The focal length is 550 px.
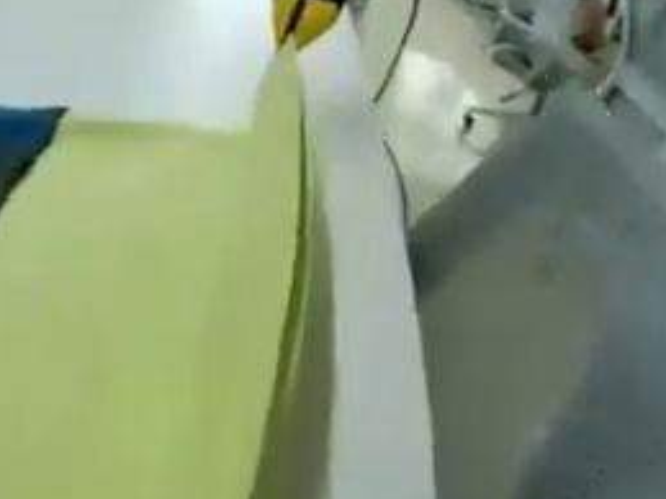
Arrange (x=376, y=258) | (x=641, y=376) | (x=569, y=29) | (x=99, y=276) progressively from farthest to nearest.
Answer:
(x=569, y=29) → (x=376, y=258) → (x=99, y=276) → (x=641, y=376)

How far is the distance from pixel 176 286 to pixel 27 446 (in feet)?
0.401

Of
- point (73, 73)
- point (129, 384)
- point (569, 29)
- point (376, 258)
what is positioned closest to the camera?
point (129, 384)

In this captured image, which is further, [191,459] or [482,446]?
[482,446]

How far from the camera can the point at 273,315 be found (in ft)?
0.539

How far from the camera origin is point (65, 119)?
38.4 cm

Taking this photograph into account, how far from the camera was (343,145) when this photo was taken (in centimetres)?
45.4

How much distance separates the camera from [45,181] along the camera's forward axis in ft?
1.099

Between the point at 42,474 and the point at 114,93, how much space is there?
14.10 inches

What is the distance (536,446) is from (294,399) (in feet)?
0.401

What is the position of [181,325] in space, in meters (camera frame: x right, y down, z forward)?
(-0.078, 0.039, 0.273)

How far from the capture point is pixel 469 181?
37.0 cm

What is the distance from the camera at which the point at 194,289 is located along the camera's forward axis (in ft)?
0.966

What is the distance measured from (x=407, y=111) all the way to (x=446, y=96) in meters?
0.411

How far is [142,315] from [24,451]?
0.097 metres

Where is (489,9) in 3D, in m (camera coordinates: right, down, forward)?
(1.592, -2.290, 4.749)

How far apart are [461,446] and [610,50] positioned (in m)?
1.646

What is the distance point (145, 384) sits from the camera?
241mm

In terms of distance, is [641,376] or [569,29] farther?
[569,29]

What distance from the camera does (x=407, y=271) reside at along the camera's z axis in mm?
351

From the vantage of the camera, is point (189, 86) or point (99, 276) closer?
point (99, 276)

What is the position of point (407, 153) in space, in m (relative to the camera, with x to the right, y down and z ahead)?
(0.317, -0.399, 2.237)

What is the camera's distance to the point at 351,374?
0.278m
